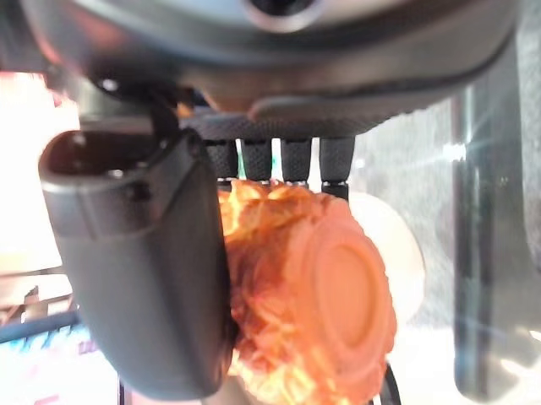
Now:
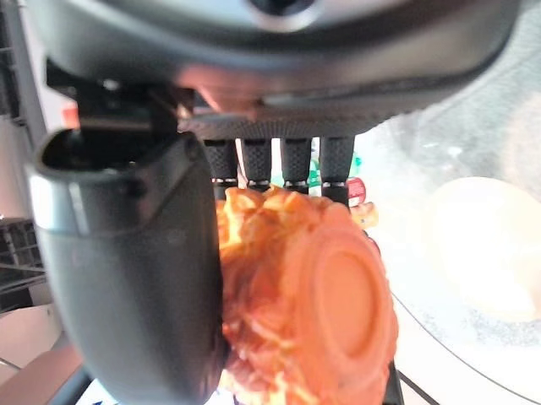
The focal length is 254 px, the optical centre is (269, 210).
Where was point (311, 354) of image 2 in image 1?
moved
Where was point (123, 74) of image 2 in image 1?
on the gripper
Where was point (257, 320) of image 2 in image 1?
moved
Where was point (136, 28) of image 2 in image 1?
on the gripper
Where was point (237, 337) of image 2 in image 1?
moved
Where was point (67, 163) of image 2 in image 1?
on the gripper
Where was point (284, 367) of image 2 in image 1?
moved
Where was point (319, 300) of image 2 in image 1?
moved
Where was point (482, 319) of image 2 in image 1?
hidden
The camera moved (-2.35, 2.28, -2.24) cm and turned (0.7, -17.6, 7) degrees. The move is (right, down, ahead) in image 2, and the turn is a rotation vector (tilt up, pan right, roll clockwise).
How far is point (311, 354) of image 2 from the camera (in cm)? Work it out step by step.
In image 1: it moved, so can't triangulate
Estimated depth ≈ 7.2 cm
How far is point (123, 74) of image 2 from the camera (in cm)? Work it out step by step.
In image 1: it moves with the camera, so can't triangulate
Estimated depth ≈ 4.4 cm
